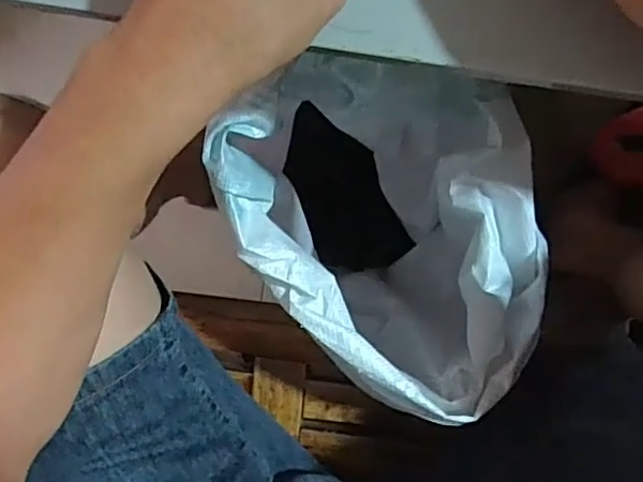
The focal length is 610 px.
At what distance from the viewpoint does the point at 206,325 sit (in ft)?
1.827

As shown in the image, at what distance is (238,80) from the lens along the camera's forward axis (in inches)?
9.63

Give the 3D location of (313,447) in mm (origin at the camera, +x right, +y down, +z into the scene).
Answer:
(-7, 187, 558)

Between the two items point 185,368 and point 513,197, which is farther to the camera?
point 513,197

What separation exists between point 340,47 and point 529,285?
30.2 centimetres

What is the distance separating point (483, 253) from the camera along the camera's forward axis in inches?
19.49

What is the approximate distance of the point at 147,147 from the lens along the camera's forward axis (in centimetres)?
23.9

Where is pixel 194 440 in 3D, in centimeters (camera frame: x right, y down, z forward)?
(-8.4, 13.1, 40.1)

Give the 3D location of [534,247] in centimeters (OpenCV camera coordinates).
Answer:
(17.3, 0.6, 50.8)

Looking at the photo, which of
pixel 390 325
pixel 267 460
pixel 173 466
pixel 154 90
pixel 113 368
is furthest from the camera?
pixel 390 325

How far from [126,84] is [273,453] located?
0.337m

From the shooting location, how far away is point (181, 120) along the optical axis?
0.242 metres

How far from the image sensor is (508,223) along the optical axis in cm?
51.2

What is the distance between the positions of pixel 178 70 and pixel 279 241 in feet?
0.683

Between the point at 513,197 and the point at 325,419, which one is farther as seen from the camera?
the point at 325,419

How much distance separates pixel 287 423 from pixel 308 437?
2.4 centimetres

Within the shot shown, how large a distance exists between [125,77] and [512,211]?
360mm

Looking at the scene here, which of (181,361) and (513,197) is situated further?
(513,197)

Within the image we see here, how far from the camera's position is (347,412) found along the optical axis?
1.828 feet

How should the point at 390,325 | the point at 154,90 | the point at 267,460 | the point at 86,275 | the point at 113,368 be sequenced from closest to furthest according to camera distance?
1. the point at 154,90
2. the point at 86,275
3. the point at 113,368
4. the point at 267,460
5. the point at 390,325

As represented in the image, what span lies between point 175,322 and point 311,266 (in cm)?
10.1

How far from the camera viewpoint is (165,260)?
2.870 ft

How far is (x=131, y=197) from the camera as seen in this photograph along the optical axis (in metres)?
0.257
